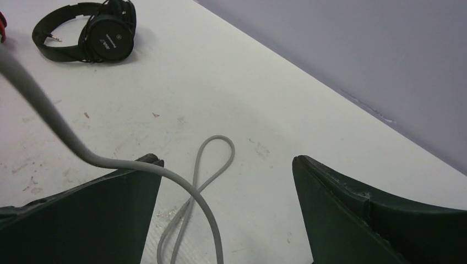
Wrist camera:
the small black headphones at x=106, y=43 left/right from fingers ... 19.4 cm to the left
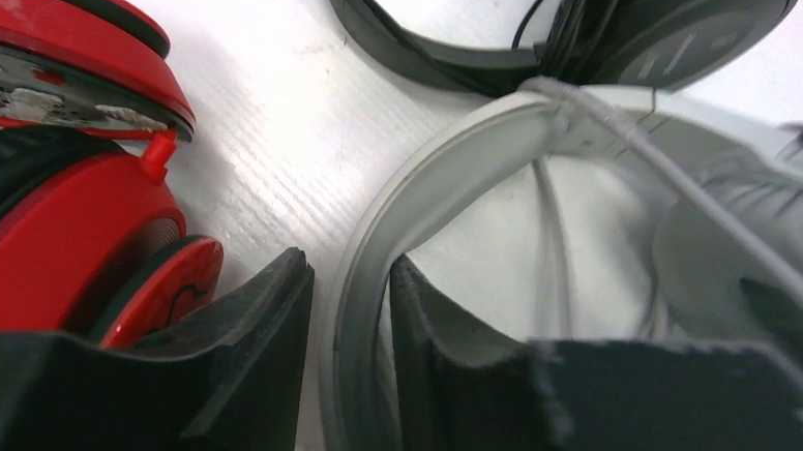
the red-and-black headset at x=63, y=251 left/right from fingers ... 5.3 cm to the left
